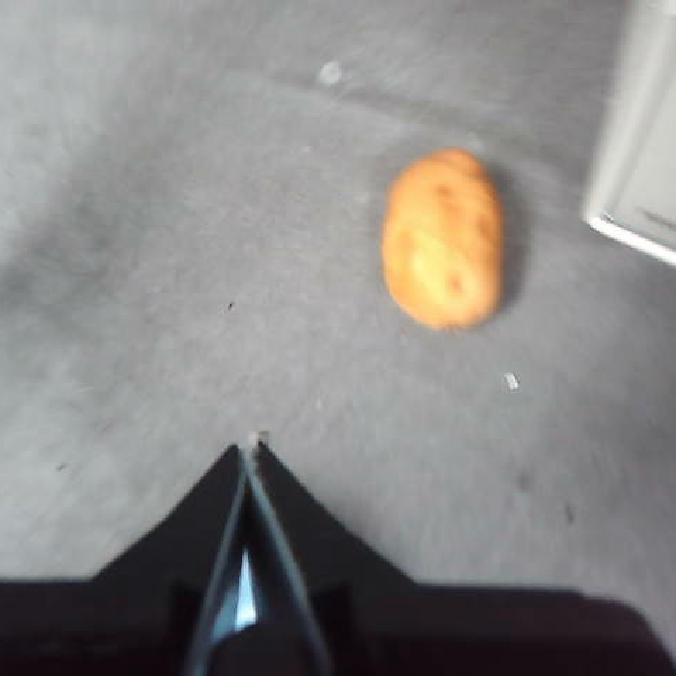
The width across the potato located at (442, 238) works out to 2.3in.
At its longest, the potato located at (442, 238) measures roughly 3.6in.
